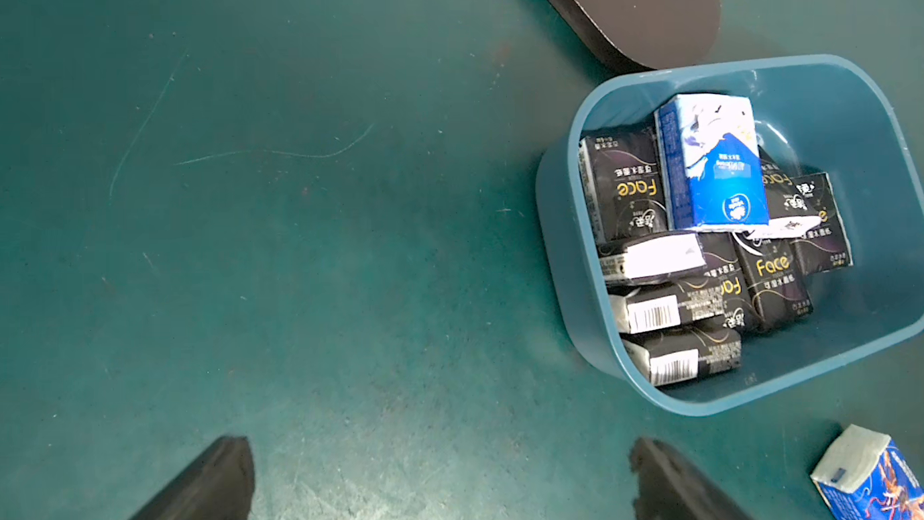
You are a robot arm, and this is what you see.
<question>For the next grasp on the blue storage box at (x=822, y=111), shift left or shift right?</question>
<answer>I'm going with right.</answer>
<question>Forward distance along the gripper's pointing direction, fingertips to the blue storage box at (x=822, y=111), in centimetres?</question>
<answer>Still 23.4 centimetres.</answer>
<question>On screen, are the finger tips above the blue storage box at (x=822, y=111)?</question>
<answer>No.</answer>
